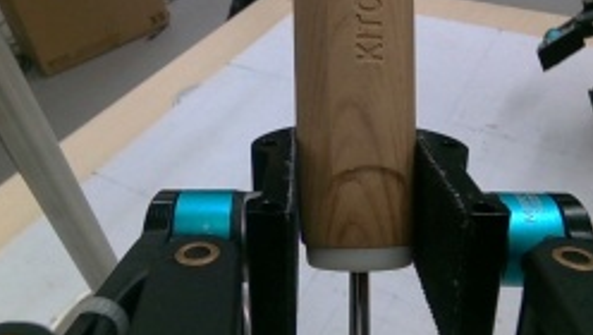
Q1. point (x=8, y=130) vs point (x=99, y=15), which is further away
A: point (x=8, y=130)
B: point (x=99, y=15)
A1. B

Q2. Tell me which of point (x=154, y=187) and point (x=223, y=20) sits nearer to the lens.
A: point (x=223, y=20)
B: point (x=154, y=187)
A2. B

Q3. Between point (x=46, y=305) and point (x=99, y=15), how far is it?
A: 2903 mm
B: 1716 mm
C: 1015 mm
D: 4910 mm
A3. B

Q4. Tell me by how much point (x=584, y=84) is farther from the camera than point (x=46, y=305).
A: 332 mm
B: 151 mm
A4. B

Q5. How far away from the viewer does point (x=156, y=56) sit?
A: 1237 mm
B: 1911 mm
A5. B

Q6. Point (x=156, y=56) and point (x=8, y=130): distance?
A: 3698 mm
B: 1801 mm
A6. B

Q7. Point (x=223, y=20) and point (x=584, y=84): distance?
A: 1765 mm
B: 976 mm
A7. A

